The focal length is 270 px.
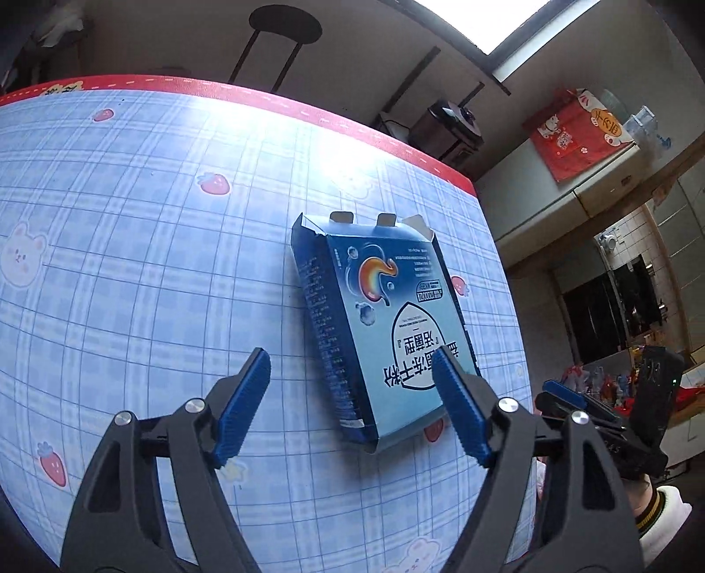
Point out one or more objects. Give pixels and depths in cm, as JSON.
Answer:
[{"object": "light blue carton", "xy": [388, 318], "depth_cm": 17.4}, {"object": "checked tablecloth", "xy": [131, 264], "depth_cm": 13.5}]

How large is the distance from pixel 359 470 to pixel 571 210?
161.1 cm

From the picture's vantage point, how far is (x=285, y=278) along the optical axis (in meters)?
0.191

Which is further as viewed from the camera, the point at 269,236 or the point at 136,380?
the point at 269,236

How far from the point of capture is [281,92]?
0.929 meters

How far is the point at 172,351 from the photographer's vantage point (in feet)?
0.434

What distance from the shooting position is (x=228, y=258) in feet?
0.573

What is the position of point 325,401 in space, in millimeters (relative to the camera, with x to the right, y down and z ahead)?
(-18, 79, 168)

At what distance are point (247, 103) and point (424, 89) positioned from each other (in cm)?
113.4

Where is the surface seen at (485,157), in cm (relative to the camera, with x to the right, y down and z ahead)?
(86.1, -82.0, 147.8)

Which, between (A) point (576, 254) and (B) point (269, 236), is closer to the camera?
(B) point (269, 236)

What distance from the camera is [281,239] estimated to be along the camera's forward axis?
202 millimetres

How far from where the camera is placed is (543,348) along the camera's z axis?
1892 millimetres

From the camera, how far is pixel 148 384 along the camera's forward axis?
0.116 metres

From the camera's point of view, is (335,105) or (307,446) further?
(335,105)

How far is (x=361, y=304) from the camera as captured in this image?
6.52 inches

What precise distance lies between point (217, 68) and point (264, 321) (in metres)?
1.099

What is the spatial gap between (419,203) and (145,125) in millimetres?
325
